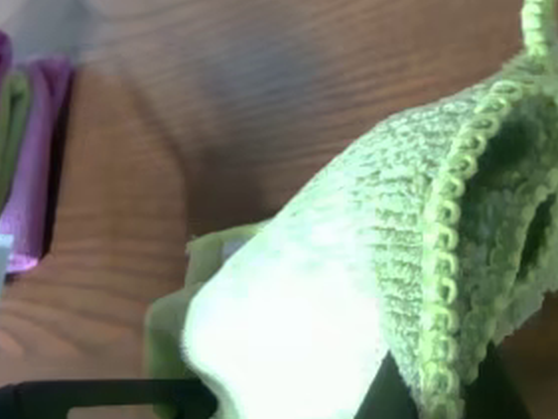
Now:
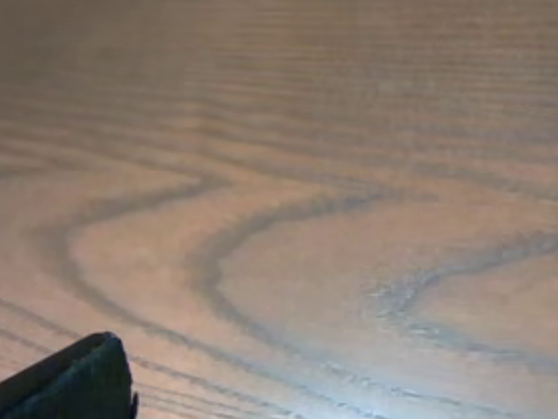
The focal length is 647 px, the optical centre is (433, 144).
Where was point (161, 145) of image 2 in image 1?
out of view
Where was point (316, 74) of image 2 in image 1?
out of view
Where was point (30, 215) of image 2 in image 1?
out of view
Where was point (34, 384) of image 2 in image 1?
on the gripper
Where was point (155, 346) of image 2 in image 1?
out of view
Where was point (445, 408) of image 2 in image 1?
out of view
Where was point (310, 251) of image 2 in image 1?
out of view
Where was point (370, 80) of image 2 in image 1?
out of view
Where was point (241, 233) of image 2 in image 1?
out of view
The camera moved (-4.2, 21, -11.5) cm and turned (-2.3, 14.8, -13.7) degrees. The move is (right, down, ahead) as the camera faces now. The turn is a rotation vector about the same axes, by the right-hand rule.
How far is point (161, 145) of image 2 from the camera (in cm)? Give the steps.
Match in image 1: out of view, so can't triangulate
Depth ≈ 32.6 cm
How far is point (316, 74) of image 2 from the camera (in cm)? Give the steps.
Match in image 1: out of view, so can't triangulate
Depth ≈ 31.0 cm
